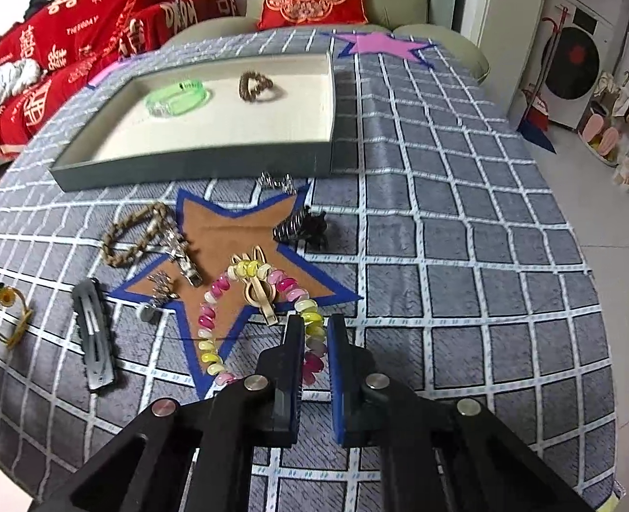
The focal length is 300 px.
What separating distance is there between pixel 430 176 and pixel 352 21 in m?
0.965

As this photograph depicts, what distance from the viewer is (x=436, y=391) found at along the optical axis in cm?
14.0

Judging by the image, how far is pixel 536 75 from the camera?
994 mm

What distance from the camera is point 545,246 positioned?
0.189 metres

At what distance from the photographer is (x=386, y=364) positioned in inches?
5.94

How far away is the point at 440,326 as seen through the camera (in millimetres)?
160

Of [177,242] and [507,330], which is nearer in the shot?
[507,330]

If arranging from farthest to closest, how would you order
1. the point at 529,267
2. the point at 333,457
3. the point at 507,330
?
the point at 529,267 → the point at 507,330 → the point at 333,457

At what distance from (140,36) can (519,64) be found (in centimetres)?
153.8

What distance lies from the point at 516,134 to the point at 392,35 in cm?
37.1

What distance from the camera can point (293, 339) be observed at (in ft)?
0.325

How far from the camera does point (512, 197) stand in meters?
0.221

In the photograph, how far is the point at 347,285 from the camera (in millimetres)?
178

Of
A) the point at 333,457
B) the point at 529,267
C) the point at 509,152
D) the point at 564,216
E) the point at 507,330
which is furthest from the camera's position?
the point at 509,152

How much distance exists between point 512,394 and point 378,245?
13.0cm

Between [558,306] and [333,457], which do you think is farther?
[558,306]

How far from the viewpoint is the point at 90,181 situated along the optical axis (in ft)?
0.739

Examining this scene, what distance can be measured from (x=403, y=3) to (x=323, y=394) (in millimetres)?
1336

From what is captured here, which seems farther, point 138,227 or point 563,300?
point 138,227

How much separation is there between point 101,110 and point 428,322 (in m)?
0.420

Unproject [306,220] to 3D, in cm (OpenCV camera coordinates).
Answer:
(-0.5, -2.1, 18.2)

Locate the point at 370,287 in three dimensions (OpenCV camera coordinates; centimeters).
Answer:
(3.4, 1.9, 17.6)

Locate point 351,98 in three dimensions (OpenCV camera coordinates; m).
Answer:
(0.042, -0.175, 0.300)
